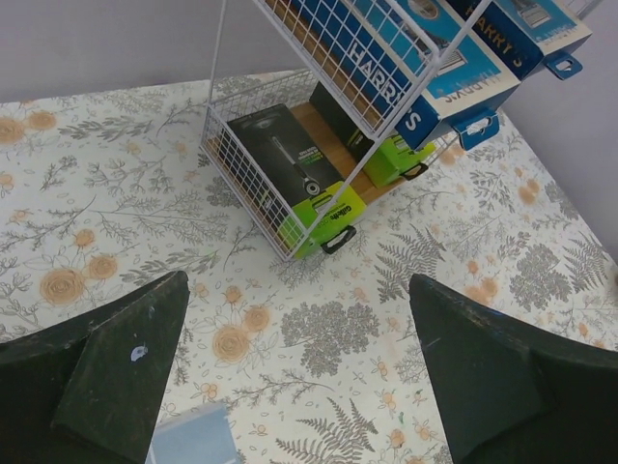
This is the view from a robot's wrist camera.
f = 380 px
I'm trying to figure out if the spot at (479, 170) or the spot at (311, 388) is closer to the camera. Which? Reply in plain English.
For the spot at (479, 170) versus the spot at (311, 388), closer to the camera is the spot at (311, 388).

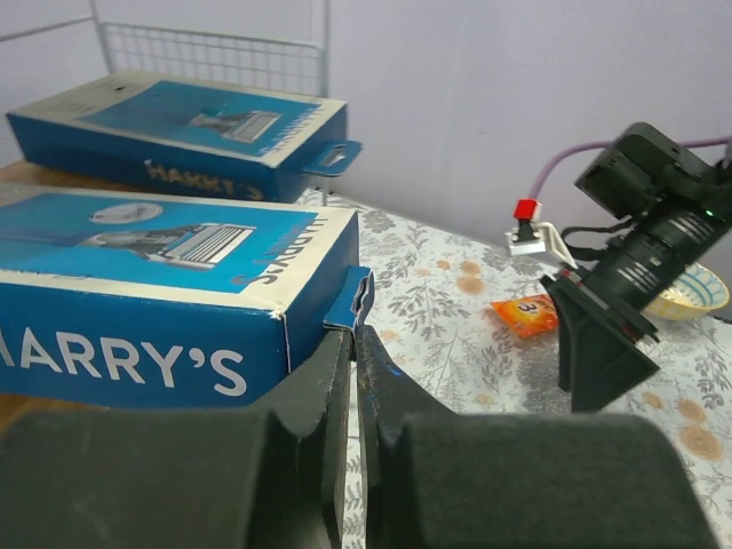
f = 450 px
I'm trying to figure out if the spot at (699, 170) or the spot at (356, 170) is closer to the camera. Which? Reply in plain English.
For the spot at (699, 170) versus the spot at (356, 170), closer to the camera is the spot at (699, 170).

